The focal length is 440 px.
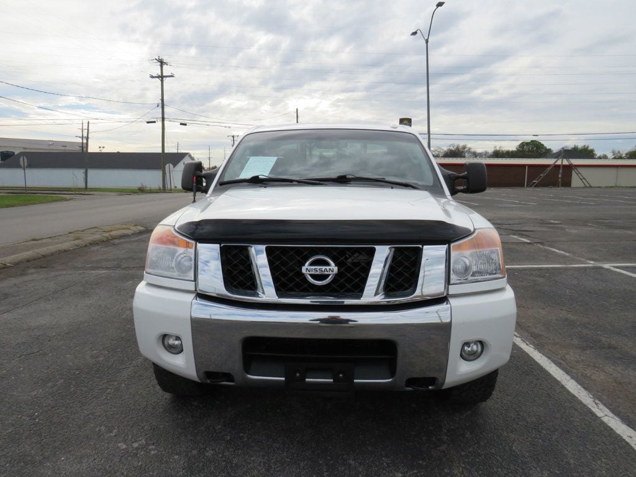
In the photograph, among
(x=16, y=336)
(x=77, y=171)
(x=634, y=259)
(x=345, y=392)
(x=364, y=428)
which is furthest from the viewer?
(x=77, y=171)

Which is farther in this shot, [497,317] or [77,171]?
[77,171]

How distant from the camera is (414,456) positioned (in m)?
2.18

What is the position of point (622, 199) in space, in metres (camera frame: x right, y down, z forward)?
(17.94, -2.33, 26.06)

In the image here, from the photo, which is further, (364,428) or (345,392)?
(364,428)

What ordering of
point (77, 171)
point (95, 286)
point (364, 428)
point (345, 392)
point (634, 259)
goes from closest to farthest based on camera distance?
1. point (345, 392)
2. point (364, 428)
3. point (95, 286)
4. point (634, 259)
5. point (77, 171)

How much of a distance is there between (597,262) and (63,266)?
8.36 m

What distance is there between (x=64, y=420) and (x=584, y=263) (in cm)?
724

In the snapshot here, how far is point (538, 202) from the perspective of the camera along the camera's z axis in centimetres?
2278

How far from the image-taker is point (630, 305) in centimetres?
476

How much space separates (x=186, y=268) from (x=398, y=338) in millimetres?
1076

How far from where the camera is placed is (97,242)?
8.85 m

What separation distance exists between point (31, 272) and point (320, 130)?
5.04 m

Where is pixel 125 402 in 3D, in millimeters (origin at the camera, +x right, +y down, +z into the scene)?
(-1178, 1000, 2697)

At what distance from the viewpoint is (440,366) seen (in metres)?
2.05

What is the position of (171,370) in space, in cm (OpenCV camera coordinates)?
(-73, 66, 222)

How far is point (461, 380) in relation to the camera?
6.99ft

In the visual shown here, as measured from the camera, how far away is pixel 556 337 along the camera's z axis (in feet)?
12.5

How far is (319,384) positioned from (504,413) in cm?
126

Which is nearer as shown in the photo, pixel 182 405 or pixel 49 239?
pixel 182 405

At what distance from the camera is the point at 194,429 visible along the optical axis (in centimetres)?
240

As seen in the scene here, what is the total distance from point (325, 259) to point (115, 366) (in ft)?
6.79

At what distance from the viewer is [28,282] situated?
19.0 feet
